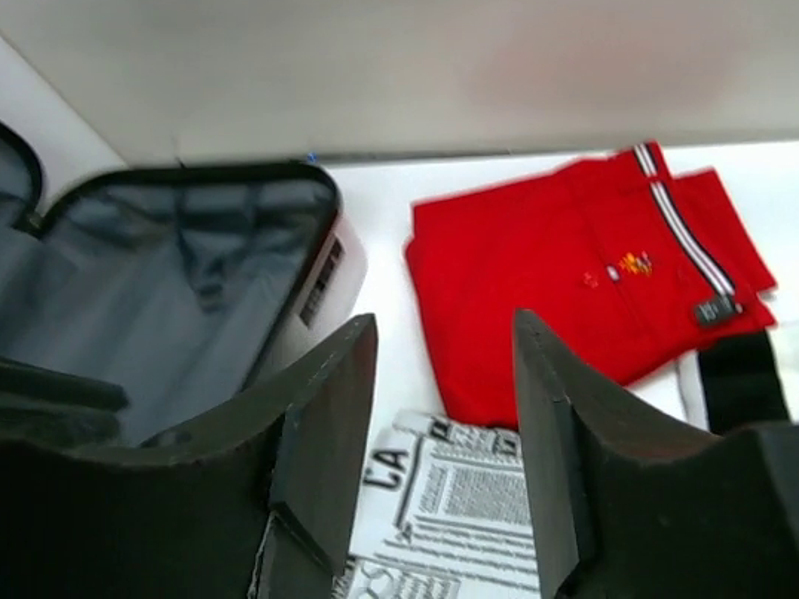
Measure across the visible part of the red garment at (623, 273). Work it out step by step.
True span: about 31.9 cm
Opposite edges: (423, 327), (749, 240)
Span in the image = sqrt((749 - 423)^2 + (327 - 240)^2) = 337 px
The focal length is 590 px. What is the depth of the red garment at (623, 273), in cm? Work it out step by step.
Depth = focal length * true span / span in the image = 590 * 31.9 / 337 = 55.8 cm
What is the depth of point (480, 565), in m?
0.422
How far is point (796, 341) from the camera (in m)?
0.473
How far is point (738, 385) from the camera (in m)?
0.467
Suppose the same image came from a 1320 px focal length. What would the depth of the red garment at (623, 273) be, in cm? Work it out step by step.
Depth = focal length * true span / span in the image = 1320 * 31.9 / 337 = 124.9 cm
